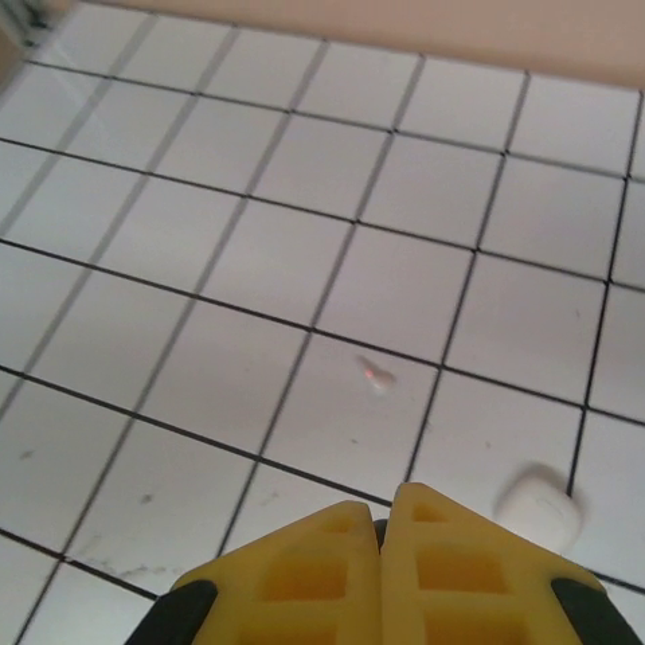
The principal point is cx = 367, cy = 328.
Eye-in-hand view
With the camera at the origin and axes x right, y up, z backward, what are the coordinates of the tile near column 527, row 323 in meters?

[0.116, 0.004, -0.384]

